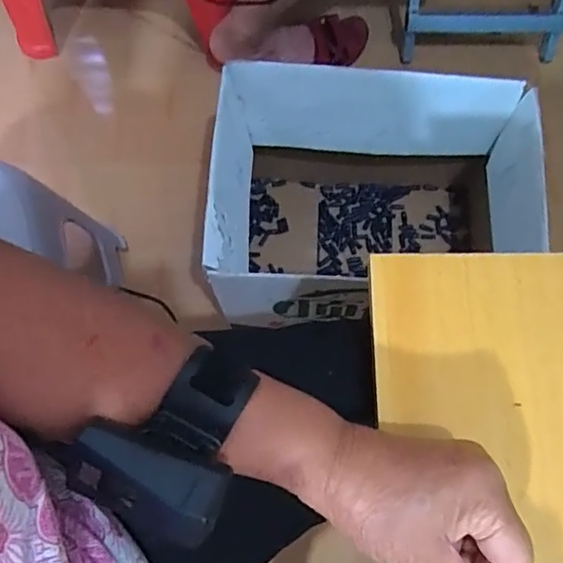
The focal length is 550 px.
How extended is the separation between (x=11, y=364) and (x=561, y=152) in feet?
3.283

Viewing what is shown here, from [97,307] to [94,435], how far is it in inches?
2.34

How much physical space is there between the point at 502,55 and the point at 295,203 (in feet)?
1.702

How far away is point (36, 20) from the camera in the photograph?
99.3 cm

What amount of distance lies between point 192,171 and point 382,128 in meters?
0.390

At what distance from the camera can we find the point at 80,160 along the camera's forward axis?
102.9 centimetres

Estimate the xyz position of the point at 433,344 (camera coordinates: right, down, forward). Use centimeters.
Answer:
(10.1, 4.2, 35.8)

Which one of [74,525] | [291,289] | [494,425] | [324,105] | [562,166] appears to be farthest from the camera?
[562,166]

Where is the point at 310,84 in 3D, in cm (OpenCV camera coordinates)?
(3.9, -25.2, 71.8)

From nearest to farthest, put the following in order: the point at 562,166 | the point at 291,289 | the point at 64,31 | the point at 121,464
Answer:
the point at 121,464, the point at 291,289, the point at 562,166, the point at 64,31

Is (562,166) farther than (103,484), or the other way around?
(562,166)

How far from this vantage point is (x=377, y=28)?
1173 mm

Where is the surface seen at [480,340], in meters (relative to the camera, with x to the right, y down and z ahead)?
(0.133, 0.039, 0.358)

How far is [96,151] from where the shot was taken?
1.033 meters

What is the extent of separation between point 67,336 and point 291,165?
2.315 ft

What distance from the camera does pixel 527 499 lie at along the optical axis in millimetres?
319

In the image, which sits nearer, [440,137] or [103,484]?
[103,484]

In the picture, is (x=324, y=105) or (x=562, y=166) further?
(x=562, y=166)

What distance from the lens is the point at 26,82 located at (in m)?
1.068

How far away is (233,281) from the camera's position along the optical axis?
625mm

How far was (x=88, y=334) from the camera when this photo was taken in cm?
26.4

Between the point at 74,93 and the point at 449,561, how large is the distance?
1025mm

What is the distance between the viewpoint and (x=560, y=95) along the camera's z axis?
104.3 cm
